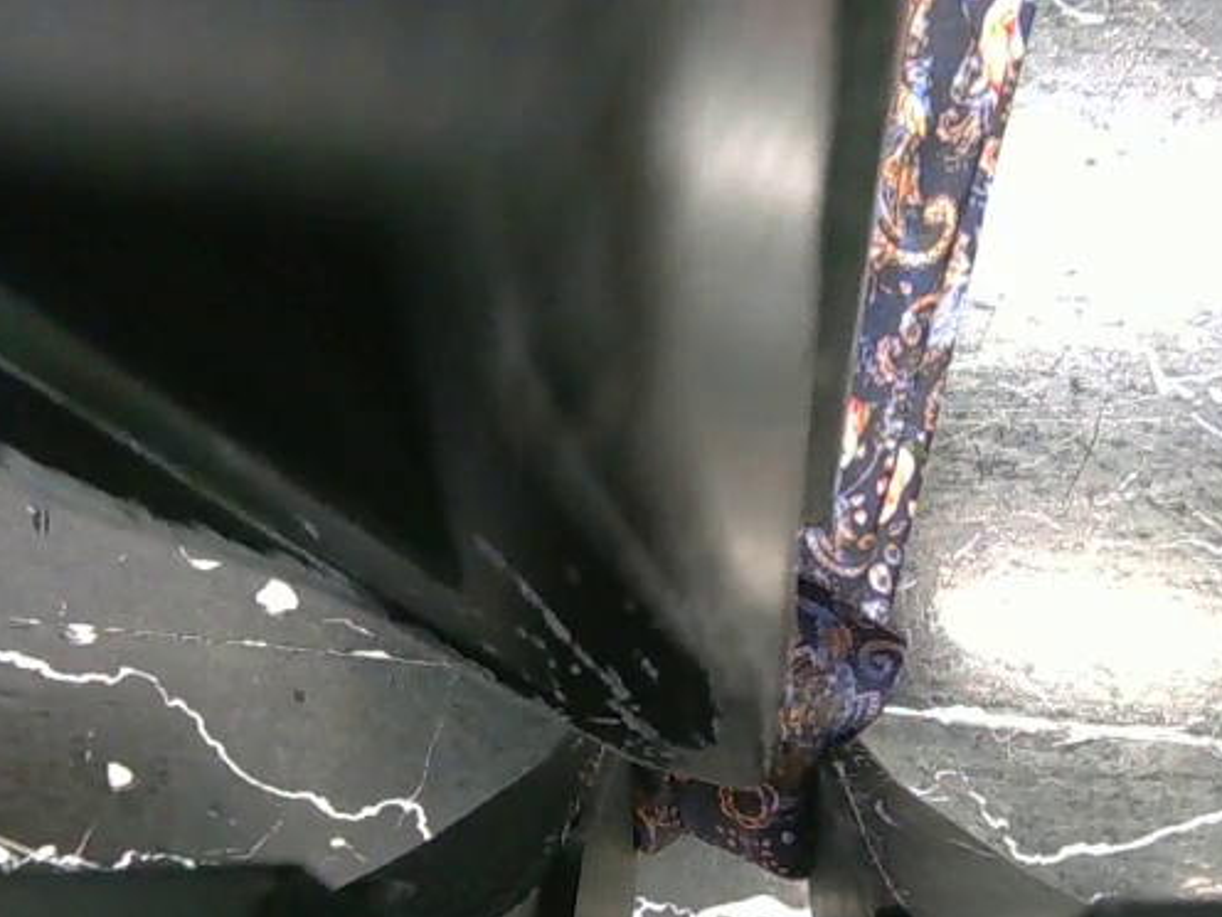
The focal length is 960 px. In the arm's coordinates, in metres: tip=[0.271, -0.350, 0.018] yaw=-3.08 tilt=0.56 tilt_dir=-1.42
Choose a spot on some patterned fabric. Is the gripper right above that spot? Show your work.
Patterned fabric: at (962, 60)
Spot straight below the gripper: (733, 705)
Offset right in the picture ≈ 0.027 m
Offset up in the picture ≈ 0.089 m
Picture right, in the arm's axes = (cos(yaw), sin(yaw)) = (cos(-3.08), sin(-3.08)) = (-0.998, -0.062)
Picture up, in the arm's axes = (-sin(yaw), cos(yaw)) = (0.062, -0.998)
Move = offset right × picture right + offset up × picture up = 0.027 × (-0.998, -0.062) + 0.089 × (0.062, -0.998) = (-0.021, -0.090) m
New position = tip + move = (0.271, -0.350) + (-0.021, -0.090) = (0.250, -0.440) m
Length of the move = √((-0.021)² + (-0.090)²) = 0.092 m
Lined up (within 0.02 m)? 0.092 ≥ 0.02, so no
